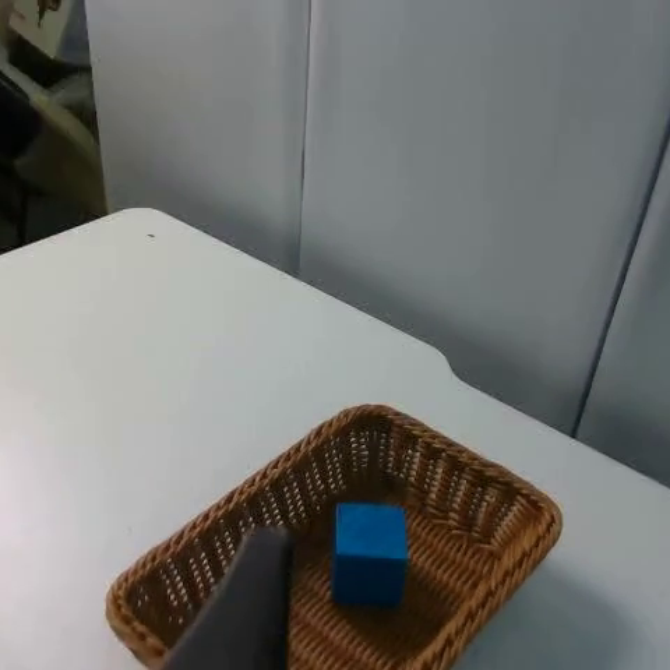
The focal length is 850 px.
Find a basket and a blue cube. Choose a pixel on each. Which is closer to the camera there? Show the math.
Basket: at (483, 526), depth ≈ 68.3 cm
Blue cube: at (371, 533), depth ≈ 61.1 cm
Comparison: 61.1 < 68.3
Closer to the camera: blue cube
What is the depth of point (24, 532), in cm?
67.5
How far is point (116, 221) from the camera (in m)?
1.119
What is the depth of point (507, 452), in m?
0.789
